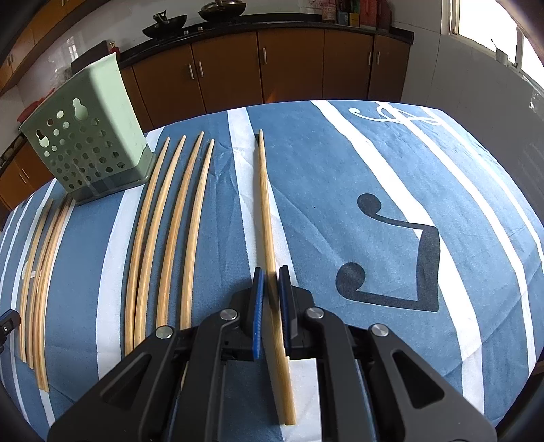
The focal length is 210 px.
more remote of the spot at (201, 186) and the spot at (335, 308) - the spot at (201, 186)
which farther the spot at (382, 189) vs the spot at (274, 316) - the spot at (382, 189)
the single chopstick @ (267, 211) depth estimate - 6.3 inches
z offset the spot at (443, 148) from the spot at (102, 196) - 1.3 inches
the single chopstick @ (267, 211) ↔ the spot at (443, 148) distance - 11.1 inches
